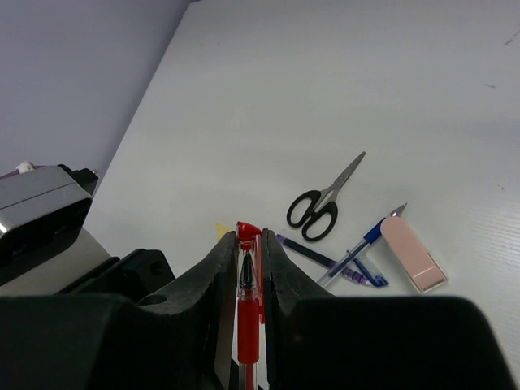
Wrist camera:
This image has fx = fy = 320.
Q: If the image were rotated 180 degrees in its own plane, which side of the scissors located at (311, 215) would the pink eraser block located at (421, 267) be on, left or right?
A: left
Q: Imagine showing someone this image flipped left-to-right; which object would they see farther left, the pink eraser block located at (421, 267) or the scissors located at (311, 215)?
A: the pink eraser block
